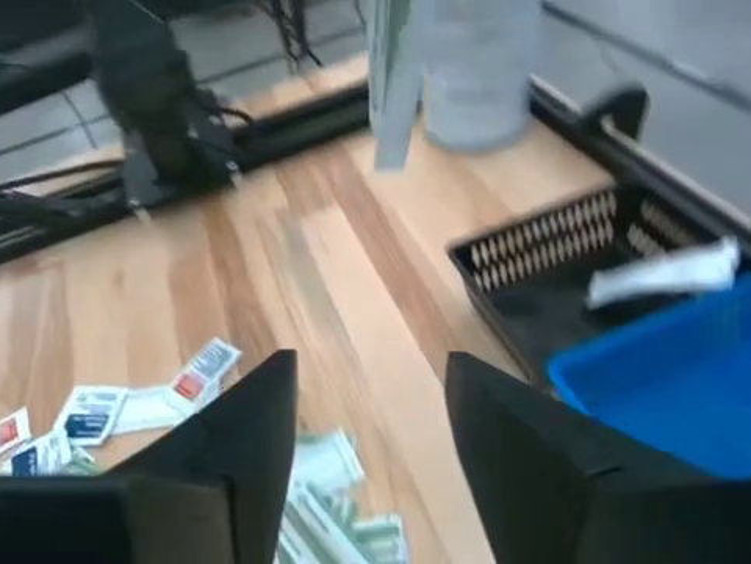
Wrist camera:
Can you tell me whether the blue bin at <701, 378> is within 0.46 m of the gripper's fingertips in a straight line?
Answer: yes
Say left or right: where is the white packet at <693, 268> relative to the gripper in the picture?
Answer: right
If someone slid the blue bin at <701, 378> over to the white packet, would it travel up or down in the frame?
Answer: up
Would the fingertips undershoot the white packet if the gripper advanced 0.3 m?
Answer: no
